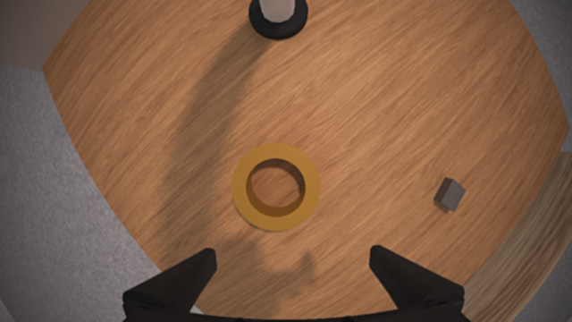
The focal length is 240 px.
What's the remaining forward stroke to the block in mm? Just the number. 197
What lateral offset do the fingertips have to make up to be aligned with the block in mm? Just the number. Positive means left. -253
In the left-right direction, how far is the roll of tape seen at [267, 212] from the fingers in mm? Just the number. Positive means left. +33
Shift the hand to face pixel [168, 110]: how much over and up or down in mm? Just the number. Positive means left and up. (+193, +132)
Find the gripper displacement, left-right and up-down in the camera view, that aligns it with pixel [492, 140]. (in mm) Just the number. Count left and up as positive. (-379, +91)
